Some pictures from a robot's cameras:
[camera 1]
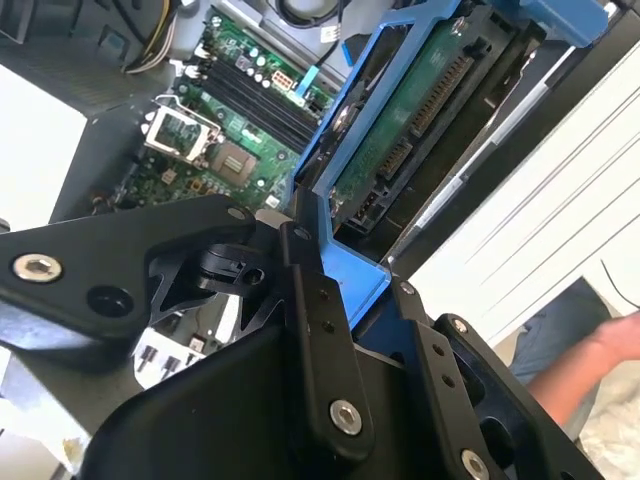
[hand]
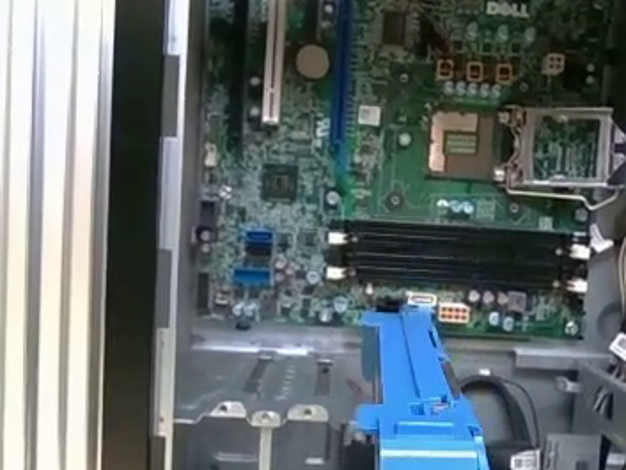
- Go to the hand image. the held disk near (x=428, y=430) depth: 143 mm
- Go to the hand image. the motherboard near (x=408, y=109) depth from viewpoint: 440 mm
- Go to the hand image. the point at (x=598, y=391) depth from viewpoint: 399 mm
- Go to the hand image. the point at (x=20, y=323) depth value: 474 mm
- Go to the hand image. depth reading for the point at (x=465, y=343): 445 mm
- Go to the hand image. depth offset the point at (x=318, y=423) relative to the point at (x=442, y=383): 129 mm
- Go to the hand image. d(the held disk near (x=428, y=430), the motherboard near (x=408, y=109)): 322 mm
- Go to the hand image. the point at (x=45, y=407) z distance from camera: 476 mm
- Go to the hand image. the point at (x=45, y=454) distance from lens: 478 mm
